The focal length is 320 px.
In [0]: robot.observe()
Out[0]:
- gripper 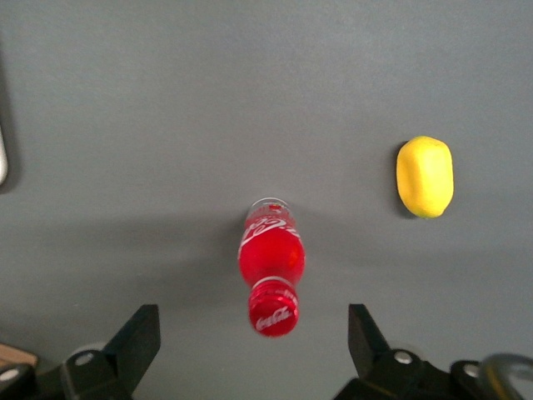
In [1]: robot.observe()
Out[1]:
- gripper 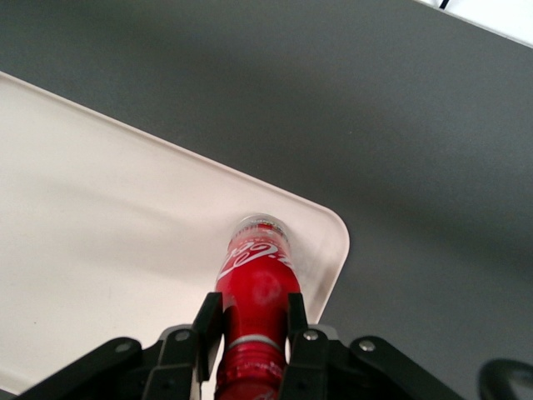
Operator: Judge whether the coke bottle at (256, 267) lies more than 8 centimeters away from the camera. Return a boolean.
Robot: true
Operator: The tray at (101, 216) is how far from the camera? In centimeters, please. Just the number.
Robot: 28.9
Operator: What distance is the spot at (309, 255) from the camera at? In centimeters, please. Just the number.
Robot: 29.8
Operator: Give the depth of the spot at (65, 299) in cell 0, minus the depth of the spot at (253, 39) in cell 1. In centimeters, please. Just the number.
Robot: 6.8
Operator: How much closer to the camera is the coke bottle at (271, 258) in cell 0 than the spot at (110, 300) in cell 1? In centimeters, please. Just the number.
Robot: 9.6
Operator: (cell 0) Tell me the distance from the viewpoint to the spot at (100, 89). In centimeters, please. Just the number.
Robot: 31.1
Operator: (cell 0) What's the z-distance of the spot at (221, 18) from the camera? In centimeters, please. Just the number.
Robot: 30.2
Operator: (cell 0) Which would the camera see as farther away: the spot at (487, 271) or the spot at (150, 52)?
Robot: spot at (487, 271)
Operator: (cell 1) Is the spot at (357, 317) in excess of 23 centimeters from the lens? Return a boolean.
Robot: true
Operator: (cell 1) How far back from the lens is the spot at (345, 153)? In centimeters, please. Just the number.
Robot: 29.6
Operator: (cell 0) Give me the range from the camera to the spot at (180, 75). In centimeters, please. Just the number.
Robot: 31.1
